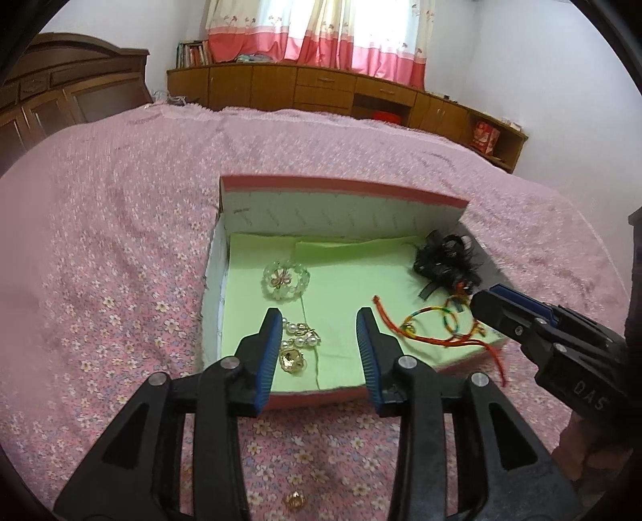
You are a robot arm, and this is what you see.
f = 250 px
**Question:** distance from camera to the spot at column 470, row 267? Measure in mm.
**Answer:** 225 millimetres

**Question:** Can you see whether the spot at column 229, row 101 or the spot at column 446, row 316 is farther from the camera?
**Answer:** The spot at column 229, row 101

**Question:** For the spot at column 175, row 195 and the spot at column 210, row 284, whose distance to the camera is larger?
**Answer:** The spot at column 175, row 195

**Question:** At what distance from the camera does the spot at column 150, row 349 appear? Measure in mm.
**Answer:** 142 millimetres

**Question:** the depth at the spot at column 385, row 125? Measure in mm.
**Answer:** 1061 millimetres

